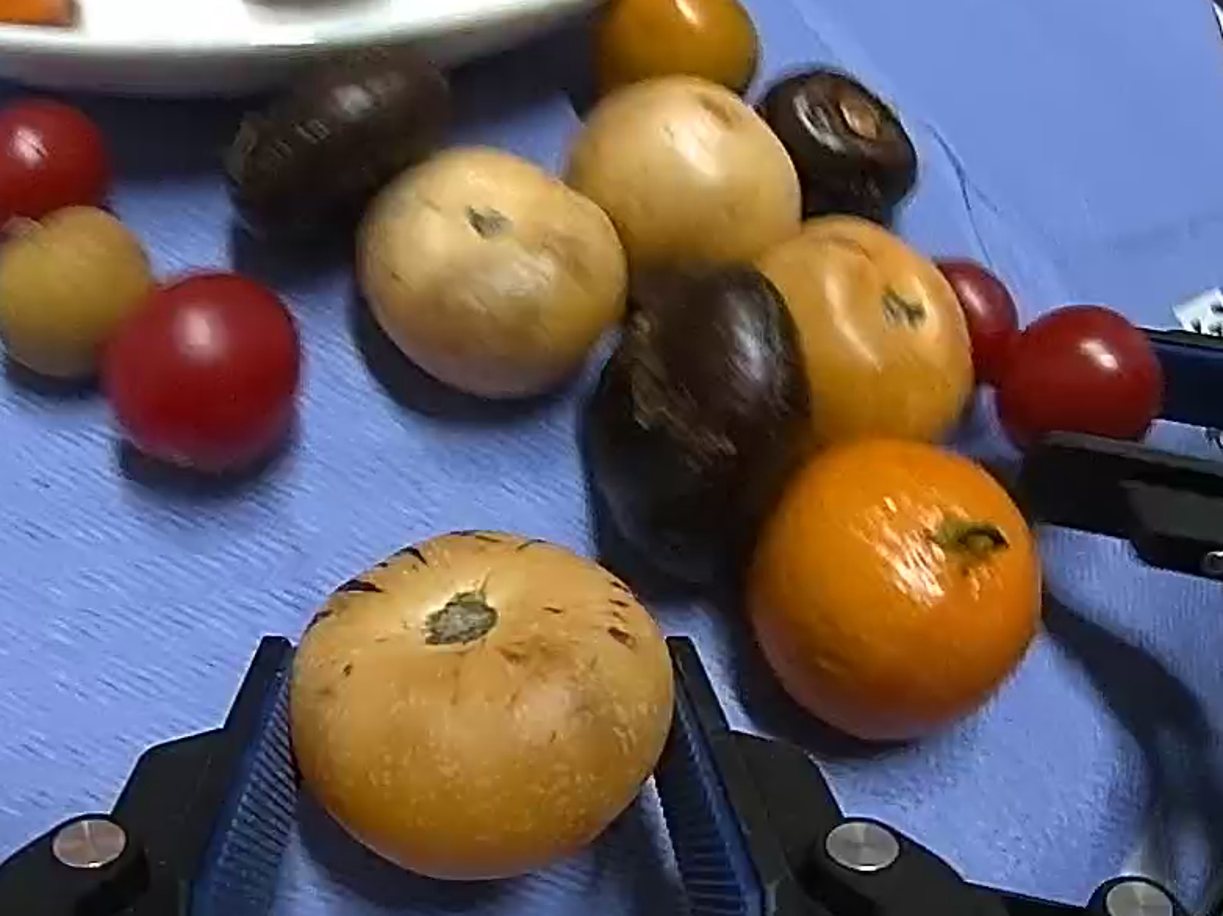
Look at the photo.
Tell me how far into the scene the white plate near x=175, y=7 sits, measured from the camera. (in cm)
20.5 cm.
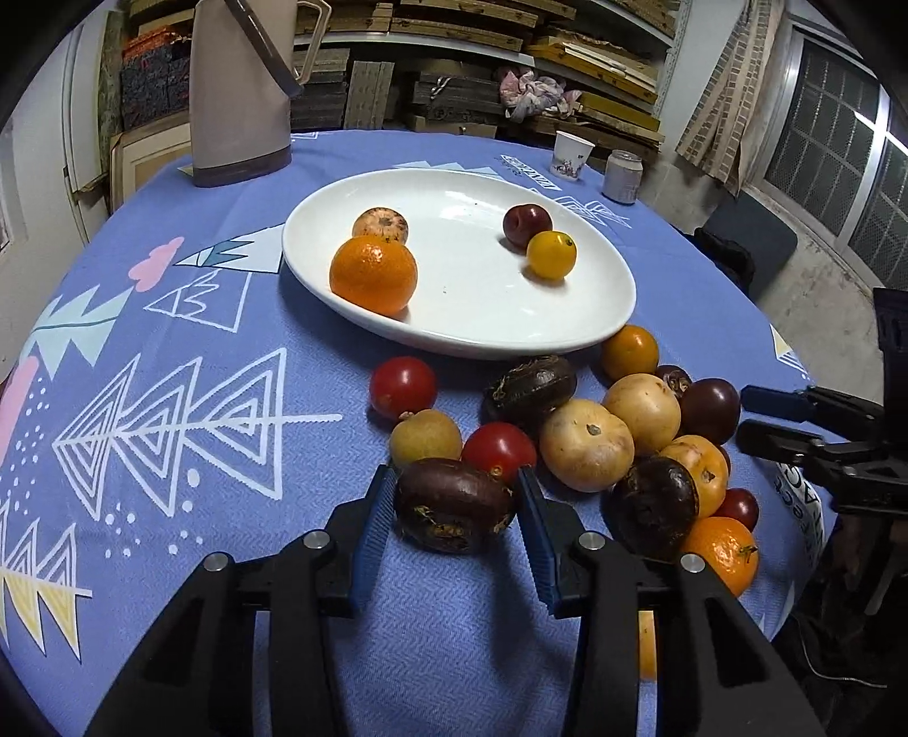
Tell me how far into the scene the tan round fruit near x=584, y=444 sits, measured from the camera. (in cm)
13.8 cm.
